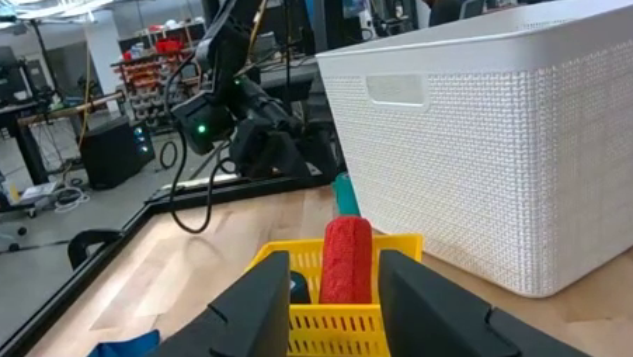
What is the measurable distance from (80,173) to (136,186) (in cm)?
82.9

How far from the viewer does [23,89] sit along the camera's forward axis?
395.1 cm

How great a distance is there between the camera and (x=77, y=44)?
14.270 ft

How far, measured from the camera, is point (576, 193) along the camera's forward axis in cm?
35.4

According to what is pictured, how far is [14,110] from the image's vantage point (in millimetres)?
3716

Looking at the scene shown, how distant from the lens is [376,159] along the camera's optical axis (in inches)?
18.16

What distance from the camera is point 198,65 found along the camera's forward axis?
62.5cm

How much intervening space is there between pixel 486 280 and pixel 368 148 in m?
0.166

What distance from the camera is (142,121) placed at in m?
4.682

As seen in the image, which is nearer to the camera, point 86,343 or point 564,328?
point 564,328

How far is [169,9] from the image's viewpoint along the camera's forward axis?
5.272m

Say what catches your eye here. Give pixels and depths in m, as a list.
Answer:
- pink roll (347, 256): 0.372 m

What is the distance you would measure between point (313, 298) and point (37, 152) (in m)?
4.478

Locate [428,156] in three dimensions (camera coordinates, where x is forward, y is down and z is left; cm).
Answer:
(39.3, -1.8, -9.5)

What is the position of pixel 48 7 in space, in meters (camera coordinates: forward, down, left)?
(5.031, -1.945, 3.060)

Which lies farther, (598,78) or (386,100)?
(386,100)

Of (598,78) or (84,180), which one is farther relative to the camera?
(84,180)

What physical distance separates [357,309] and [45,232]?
3.830 metres
